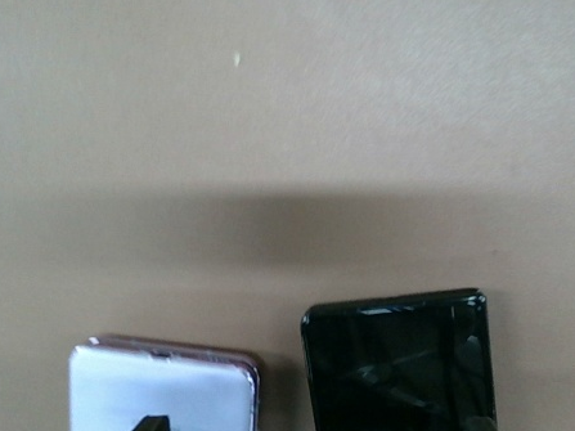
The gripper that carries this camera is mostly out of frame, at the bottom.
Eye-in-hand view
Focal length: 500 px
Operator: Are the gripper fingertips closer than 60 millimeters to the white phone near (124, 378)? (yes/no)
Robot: no
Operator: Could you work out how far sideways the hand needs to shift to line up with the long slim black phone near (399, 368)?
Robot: 29 millimeters right, approximately.
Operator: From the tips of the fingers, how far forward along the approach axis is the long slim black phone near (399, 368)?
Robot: Close to 27 millimeters.
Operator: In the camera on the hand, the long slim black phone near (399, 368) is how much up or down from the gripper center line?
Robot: Go 11 millimeters up.
